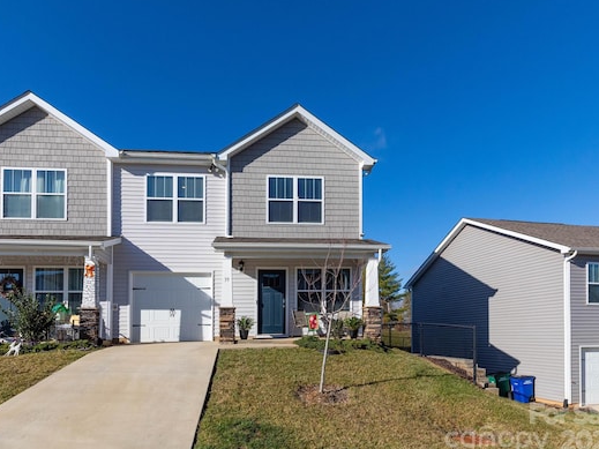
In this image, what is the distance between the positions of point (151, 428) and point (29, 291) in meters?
8.71

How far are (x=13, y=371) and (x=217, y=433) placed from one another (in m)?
5.20

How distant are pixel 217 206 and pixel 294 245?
2.90 m

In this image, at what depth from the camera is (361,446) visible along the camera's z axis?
6583mm

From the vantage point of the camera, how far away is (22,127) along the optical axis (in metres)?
13.3

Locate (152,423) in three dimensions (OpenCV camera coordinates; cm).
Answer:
(-216, 292, 685)

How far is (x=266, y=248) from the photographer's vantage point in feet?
42.9

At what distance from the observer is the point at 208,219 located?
557 inches

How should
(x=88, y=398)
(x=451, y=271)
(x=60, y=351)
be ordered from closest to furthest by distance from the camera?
1. (x=88, y=398)
2. (x=60, y=351)
3. (x=451, y=271)

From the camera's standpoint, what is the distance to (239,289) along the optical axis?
14099mm

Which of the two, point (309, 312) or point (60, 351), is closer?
point (60, 351)

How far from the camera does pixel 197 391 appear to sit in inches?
323

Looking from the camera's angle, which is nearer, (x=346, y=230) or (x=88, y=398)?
(x=88, y=398)

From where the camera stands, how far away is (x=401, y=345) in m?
22.9

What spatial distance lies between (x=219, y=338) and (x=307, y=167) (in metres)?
5.74

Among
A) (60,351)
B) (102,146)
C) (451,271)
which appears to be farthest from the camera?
(451,271)

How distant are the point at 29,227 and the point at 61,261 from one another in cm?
130

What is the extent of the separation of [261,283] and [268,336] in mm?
1601

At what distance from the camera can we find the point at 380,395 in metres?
8.76

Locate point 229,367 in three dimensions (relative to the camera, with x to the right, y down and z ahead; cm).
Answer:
(-148, 299, 980)

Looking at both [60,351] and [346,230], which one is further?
[346,230]

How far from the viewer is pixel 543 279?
1537 cm

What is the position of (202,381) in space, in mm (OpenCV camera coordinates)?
(-1828, 2953, 8788)
